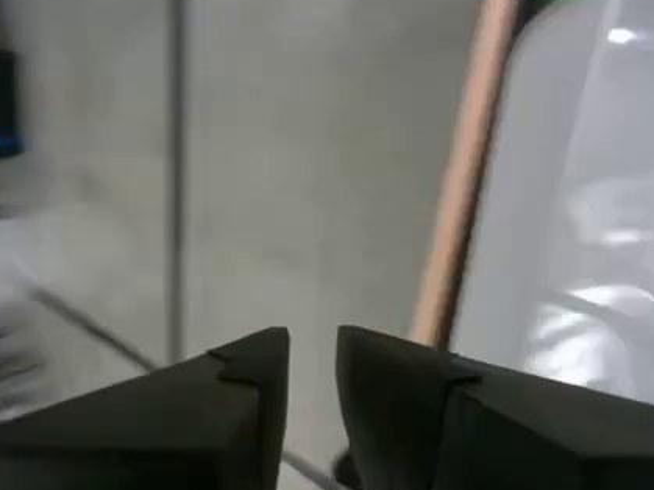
larger camera distance the point at [558, 465] or the point at [214, 100] = The point at [214, 100].
the point at [355, 71] depth from viewpoint = 112 cm.
depth reading for the point at [327, 155] = 120 cm.
the point at [587, 155] distance from viewpoint = 25 cm.
the point at [38, 239] camera distance = 208 cm.
the point at [217, 163] camera distance = 140 cm.
distance the point at [587, 155] to the point at [355, 71] = 94 cm.
